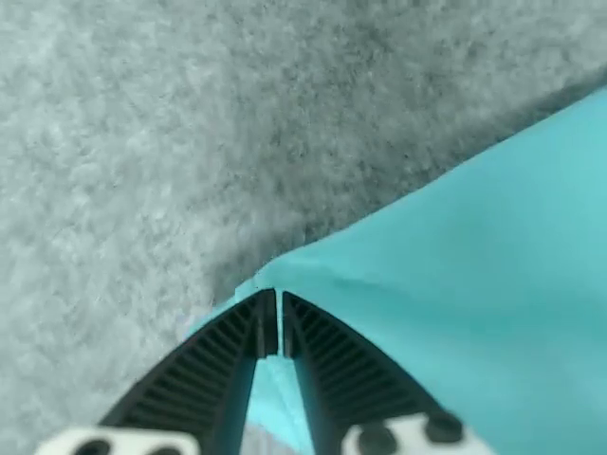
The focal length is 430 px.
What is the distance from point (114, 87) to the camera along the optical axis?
0.156 m

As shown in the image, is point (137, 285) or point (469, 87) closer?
point (469, 87)

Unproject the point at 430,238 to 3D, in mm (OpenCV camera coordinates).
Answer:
(43, 3, 144)

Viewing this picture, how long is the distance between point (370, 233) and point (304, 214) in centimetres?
2.6

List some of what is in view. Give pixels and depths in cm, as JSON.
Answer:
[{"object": "teal shirt", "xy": [473, 276], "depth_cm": 14.5}]

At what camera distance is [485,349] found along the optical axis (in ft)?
0.481

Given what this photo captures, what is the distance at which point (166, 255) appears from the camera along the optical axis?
0.544 feet

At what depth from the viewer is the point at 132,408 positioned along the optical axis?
8.3 centimetres

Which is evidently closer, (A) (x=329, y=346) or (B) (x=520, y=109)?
(A) (x=329, y=346)

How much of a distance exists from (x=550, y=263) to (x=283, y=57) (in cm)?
11.3

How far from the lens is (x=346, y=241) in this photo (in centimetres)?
14.8

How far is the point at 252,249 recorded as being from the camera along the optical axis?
0.162m

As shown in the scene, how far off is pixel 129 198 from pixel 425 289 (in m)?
0.114

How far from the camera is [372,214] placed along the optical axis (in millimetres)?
151

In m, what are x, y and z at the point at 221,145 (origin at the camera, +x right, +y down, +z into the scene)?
(-0.029, -0.030, 0.156)

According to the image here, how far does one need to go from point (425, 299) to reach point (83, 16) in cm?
15.6

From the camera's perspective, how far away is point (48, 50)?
157 millimetres

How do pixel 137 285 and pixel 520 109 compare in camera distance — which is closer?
pixel 520 109
